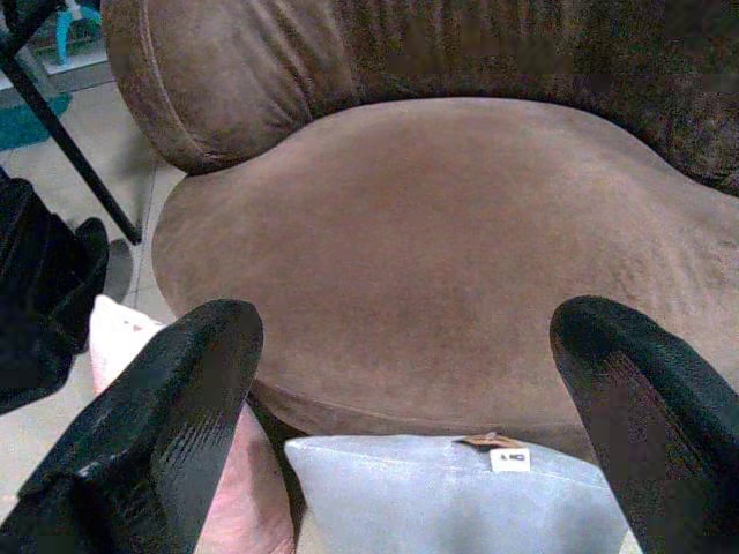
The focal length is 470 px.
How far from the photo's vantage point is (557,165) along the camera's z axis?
565mm

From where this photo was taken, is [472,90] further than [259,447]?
Yes

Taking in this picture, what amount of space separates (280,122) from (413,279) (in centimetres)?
39.0

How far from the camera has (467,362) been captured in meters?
0.43

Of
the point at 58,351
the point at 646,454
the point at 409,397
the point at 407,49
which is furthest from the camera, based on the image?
the point at 58,351

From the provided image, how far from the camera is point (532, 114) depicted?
0.67 meters

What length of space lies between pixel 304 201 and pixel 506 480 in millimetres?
368

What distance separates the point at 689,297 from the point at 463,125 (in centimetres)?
35.9

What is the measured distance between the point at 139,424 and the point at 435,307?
1.323ft

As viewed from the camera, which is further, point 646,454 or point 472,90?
point 472,90

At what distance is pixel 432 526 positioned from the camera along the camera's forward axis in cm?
37.5

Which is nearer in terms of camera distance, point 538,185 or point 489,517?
point 489,517

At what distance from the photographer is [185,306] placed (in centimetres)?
53.9

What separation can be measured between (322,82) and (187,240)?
333 millimetres

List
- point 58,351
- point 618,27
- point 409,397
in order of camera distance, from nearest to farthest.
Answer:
point 409,397, point 618,27, point 58,351

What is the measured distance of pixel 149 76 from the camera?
1.942ft

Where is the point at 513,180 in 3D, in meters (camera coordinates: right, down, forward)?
(0.163, -0.112, 0.546)

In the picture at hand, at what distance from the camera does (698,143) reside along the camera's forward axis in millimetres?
529

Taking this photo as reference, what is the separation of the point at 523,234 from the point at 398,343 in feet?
0.57

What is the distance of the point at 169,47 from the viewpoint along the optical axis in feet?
1.93

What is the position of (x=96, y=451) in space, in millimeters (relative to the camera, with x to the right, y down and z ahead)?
(-33, 21, 56)

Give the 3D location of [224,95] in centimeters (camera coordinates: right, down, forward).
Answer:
(-20.2, -24.8, 64.1)

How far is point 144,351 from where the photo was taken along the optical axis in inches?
2.94
